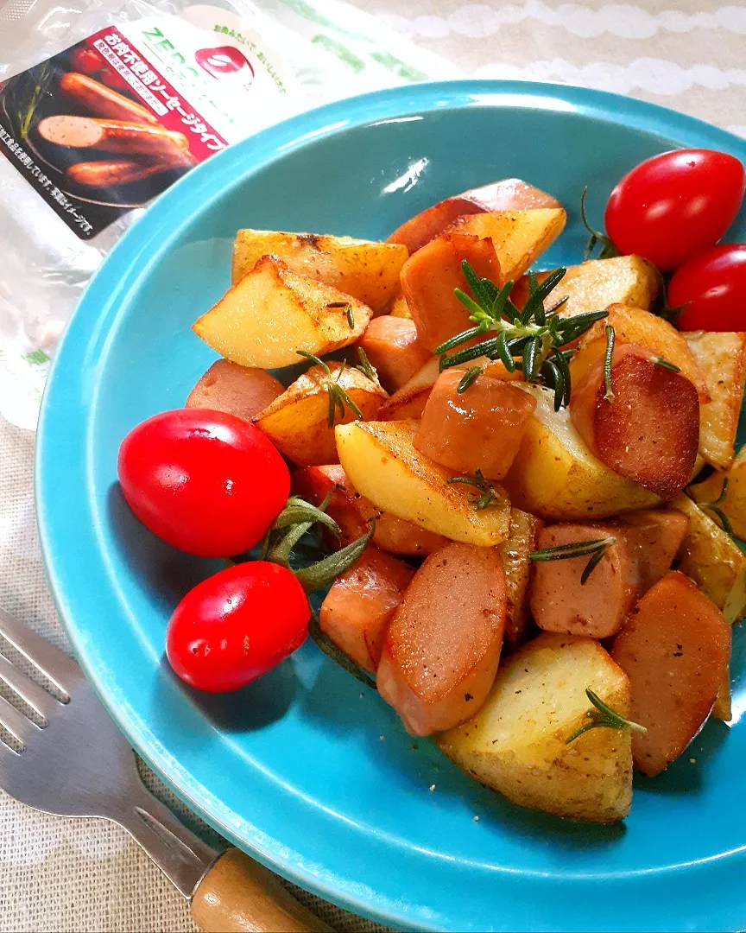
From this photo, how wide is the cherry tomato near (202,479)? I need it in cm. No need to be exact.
Roughly 3 cm.
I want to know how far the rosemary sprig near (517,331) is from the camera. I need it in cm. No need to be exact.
Roughly 21 cm.
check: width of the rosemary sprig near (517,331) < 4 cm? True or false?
True.
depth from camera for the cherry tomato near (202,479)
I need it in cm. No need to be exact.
Roughly 22 cm.
